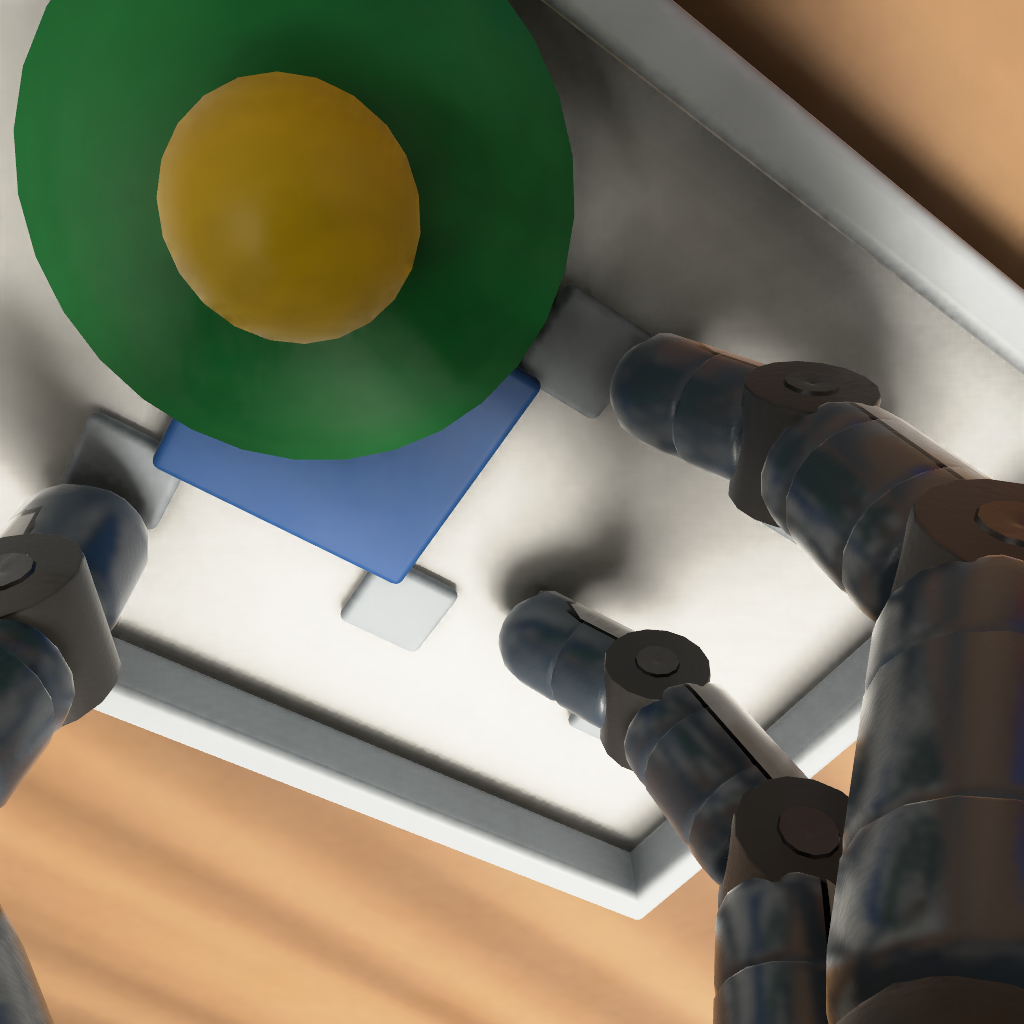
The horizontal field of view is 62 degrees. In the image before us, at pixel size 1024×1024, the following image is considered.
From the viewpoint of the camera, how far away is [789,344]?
0.421ft

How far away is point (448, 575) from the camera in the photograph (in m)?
0.150

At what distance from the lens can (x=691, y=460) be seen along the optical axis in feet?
0.374

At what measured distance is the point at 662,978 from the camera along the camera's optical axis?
0.766 feet

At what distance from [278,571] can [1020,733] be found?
0.120 m

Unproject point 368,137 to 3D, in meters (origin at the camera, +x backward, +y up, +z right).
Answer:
(-0.082, 0.036, -0.014)

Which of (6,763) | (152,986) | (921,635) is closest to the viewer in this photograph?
(921,635)

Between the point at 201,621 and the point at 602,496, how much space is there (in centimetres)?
7.6

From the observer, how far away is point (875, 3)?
0.367ft

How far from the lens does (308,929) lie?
8.56 inches

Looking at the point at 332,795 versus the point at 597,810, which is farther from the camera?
the point at 597,810

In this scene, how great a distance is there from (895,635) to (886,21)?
0.089 meters

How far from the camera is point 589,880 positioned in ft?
0.583

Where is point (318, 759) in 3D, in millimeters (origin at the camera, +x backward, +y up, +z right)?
(-159, -47, -36)

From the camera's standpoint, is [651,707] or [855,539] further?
[651,707]

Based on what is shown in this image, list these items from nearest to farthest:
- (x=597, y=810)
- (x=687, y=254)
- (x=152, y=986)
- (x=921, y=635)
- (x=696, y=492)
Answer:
(x=921, y=635)
(x=687, y=254)
(x=696, y=492)
(x=597, y=810)
(x=152, y=986)

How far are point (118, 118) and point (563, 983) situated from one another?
0.757 ft

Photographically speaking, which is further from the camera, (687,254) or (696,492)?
(696,492)

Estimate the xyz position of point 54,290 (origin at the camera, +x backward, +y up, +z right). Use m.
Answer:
(-0.100, 0.026, -0.054)

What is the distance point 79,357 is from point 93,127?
0.147ft

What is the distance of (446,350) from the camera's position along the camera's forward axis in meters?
0.105

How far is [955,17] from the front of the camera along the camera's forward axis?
11.3cm

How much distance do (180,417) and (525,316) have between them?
46 millimetres
